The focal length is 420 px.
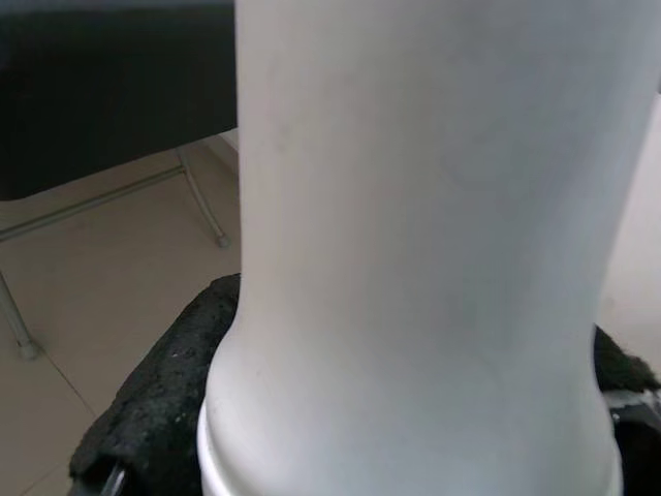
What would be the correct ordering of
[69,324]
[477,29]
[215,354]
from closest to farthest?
[477,29], [215,354], [69,324]

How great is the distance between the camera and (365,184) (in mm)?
48

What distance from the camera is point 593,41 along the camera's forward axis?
4.3cm

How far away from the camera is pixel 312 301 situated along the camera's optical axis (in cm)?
6.0

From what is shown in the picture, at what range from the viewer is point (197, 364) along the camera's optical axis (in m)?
0.063

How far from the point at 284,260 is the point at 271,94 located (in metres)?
0.023

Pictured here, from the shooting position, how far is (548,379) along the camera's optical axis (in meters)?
0.064

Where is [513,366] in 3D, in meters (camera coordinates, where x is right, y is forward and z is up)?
(0.025, 0.061, -0.017)

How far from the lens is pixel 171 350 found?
0.064 meters

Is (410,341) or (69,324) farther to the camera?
(69,324)

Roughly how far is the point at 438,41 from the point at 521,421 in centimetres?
5.3

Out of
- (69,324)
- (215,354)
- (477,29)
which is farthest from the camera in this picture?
(69,324)

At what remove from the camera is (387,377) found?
2.32 inches

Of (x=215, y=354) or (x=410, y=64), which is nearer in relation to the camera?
(x=410, y=64)

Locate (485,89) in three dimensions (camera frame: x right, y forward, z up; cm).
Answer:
(1.5, 4.3, 1.6)

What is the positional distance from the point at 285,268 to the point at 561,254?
1.43 inches

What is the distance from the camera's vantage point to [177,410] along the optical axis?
58mm

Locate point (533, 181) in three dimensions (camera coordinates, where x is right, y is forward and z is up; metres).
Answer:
(0.022, 0.047, 0.007)

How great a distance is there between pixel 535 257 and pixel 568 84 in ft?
0.064

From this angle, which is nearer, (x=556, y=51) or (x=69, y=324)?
(x=556, y=51)

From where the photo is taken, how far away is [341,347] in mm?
60

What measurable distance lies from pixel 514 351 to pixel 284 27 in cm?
5.1
